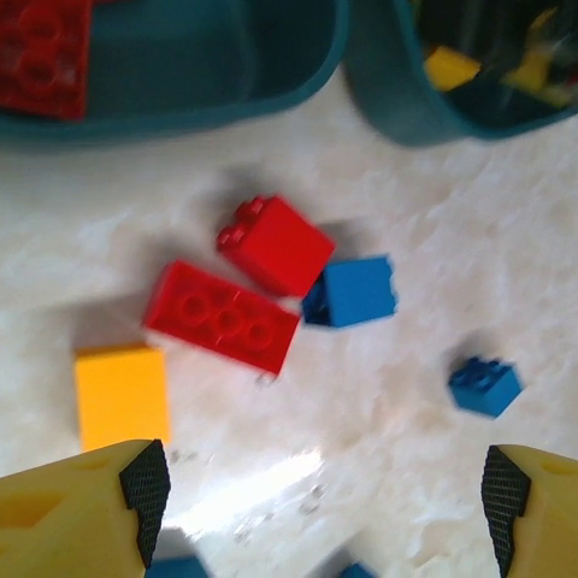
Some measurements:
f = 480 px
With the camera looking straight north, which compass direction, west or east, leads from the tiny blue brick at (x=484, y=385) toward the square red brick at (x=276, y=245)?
west
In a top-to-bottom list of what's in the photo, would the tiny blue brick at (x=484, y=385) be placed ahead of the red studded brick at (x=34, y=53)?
no
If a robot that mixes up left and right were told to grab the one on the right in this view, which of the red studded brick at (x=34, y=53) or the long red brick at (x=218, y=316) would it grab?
the red studded brick
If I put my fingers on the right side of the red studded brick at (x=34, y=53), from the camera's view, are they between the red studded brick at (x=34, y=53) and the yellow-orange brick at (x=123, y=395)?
yes
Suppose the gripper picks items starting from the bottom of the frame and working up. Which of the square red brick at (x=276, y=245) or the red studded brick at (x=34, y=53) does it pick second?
the red studded brick
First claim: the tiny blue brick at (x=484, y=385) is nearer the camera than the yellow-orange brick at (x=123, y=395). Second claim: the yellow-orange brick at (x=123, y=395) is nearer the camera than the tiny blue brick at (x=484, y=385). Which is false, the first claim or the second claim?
the first claim
